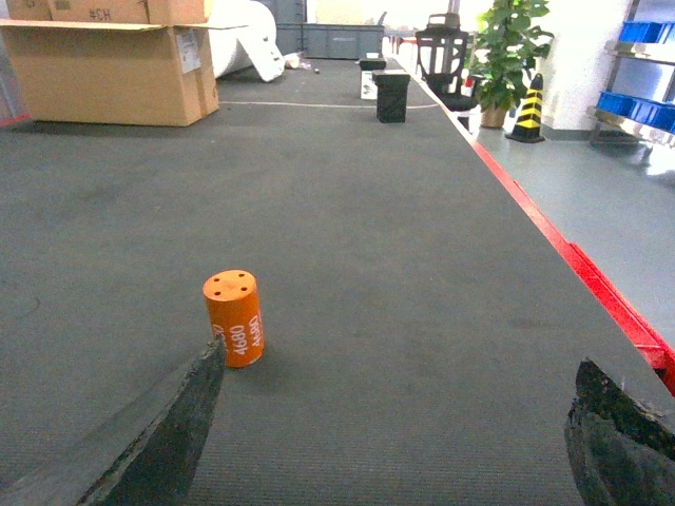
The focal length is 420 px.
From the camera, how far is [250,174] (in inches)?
33.54

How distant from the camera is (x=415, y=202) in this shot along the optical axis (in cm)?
74.8

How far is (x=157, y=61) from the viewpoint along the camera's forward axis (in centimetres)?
106.9

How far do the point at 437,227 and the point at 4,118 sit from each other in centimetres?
129.1

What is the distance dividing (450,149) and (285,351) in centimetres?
79.0

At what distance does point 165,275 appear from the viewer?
0.522m

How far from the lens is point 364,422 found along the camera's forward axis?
344 millimetres

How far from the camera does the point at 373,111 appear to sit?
1.391m

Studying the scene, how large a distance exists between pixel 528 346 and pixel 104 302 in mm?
458

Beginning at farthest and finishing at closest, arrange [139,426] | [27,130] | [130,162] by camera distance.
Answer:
[27,130] > [130,162] > [139,426]

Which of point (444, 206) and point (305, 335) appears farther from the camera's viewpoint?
point (444, 206)

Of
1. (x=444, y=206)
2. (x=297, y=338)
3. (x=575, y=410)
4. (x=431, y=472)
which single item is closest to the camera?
(x=575, y=410)

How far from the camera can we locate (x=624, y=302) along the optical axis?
49.9 cm

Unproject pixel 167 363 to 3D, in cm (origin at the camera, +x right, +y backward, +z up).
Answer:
(-16.7, -39.4, -9.3)

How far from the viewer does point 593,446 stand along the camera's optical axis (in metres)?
0.087

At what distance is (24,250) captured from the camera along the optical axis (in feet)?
1.876

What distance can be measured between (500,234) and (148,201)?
1.913ft

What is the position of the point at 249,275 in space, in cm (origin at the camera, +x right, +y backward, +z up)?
(-8.6, -37.8, -1.1)

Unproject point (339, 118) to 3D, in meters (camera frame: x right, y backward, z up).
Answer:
(-0.022, -1.286, 0.440)

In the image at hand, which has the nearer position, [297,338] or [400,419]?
[400,419]

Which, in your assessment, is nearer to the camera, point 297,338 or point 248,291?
point 248,291

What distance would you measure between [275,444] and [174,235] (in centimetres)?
39.6

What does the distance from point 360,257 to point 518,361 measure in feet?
0.800
